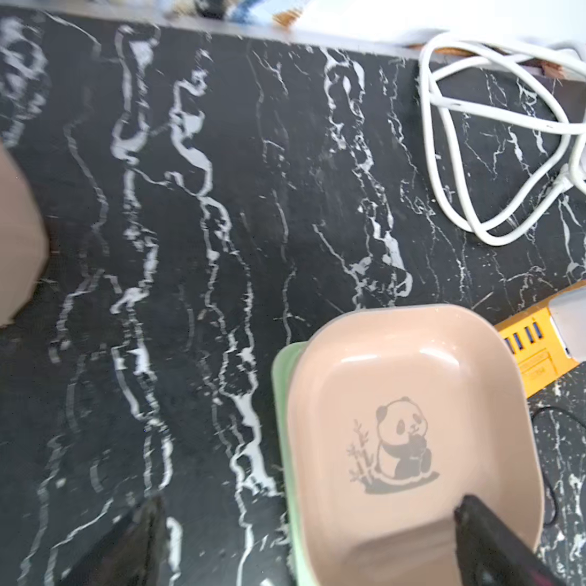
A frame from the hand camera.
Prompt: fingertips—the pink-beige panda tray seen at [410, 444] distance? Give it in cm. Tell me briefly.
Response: About 14.4 cm from the pink-beige panda tray seen at [410, 444].

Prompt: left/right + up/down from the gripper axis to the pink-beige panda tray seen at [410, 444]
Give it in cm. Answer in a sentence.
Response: The alignment correction needed for the pink-beige panda tray seen at [410, 444] in the gripper's own frame is 6.1 cm right and 8.1 cm down.

